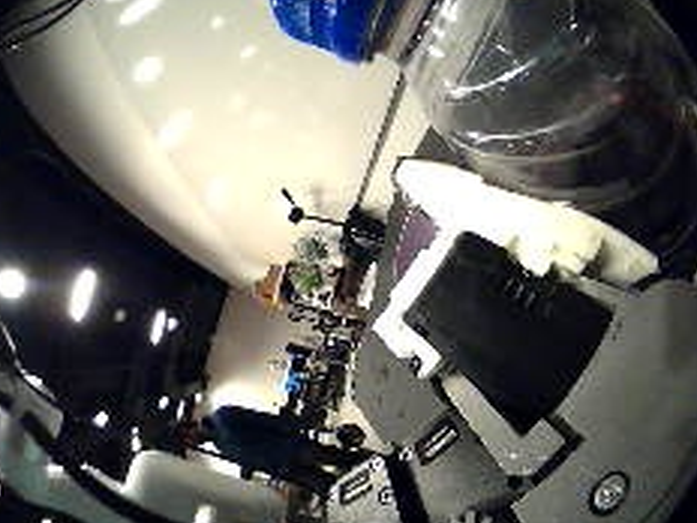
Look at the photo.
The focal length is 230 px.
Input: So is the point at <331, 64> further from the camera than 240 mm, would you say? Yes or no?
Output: yes
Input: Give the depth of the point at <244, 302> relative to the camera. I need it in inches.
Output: 245.0 in
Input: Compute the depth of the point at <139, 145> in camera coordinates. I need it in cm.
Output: 113.7 cm
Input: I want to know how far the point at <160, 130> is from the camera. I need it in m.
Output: 0.970 m
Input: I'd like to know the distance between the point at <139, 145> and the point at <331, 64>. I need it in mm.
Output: 1541 mm
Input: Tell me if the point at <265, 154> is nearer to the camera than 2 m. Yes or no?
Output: yes
